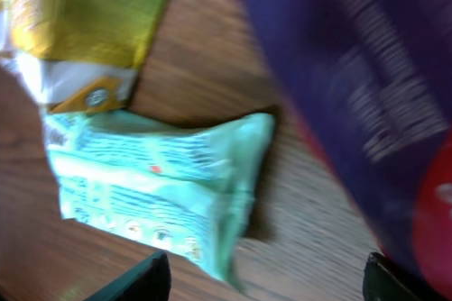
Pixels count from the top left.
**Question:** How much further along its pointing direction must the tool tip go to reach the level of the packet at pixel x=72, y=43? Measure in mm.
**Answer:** The packet at pixel x=72, y=43 is 42 millimetres ahead.

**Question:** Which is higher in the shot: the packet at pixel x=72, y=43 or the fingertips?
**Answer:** The packet at pixel x=72, y=43 is higher in the shot.

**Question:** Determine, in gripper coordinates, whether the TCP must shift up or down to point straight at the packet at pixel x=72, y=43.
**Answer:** You'd move up.

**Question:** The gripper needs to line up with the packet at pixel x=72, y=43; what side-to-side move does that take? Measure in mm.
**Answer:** 71 millimetres left, roughly.

